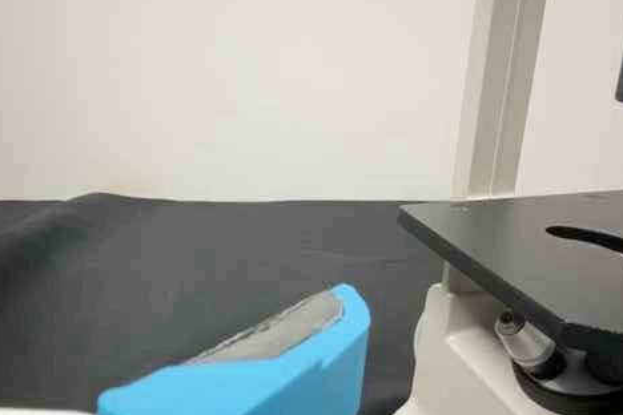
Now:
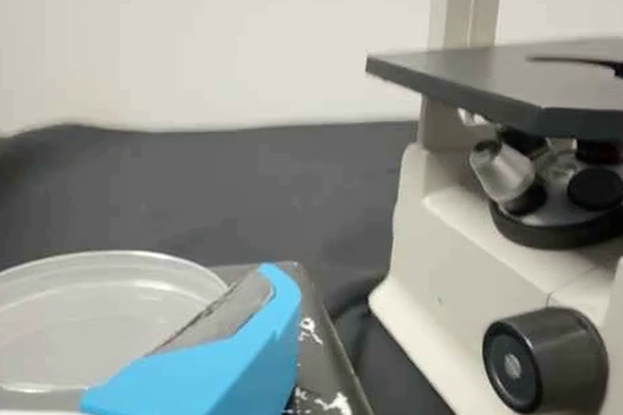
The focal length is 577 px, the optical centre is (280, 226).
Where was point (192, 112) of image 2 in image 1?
[218, 187]
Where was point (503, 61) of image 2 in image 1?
[524, 229]
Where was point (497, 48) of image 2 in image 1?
[517, 204]
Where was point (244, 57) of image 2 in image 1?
[271, 140]
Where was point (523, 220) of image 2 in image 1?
[544, 383]
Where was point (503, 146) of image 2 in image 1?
[527, 323]
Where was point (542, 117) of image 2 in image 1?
[564, 331]
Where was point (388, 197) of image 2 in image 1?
[407, 297]
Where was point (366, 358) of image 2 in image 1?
out of view
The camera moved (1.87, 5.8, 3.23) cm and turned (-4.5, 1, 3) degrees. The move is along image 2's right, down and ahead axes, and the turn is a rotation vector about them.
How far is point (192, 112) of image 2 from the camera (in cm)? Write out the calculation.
In image 1: (218, 187)
Lens distortion: small
Without the rotation = (218, 187) rotated by (4.5, -1, -3) degrees = (204, 145)
Shift in y = 145 − 112 = 33 px
Pixels from centre = 145 − 226 = -81 px
Depth = (focal length × move down − pixels from centre × move ahead) / shift = (577 × 5.8 − (-81) × 3.23) / 33 = (3346.6 − (-261.63)) / 33 = 3608.23 / 33 = 109.3 cm
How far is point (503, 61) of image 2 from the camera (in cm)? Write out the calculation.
In image 1: (524, 229)
Lens distortion: small
Without the rotation = (524, 229) rotated by (4.5, -1, -3) degrees = (512, 171)
Shift in y = 171 − 61 = 110 px
Pixels from centre = 171 − 226 = -55 px
Depth = (focal length × move down − pixels from centre × move ahead) / shift = (577 × 5.8 − (-55) × 3.23) / 110 = (3346.6 − (-177.65)) / 110 = 3524.25 / 110 = 32.0 cm
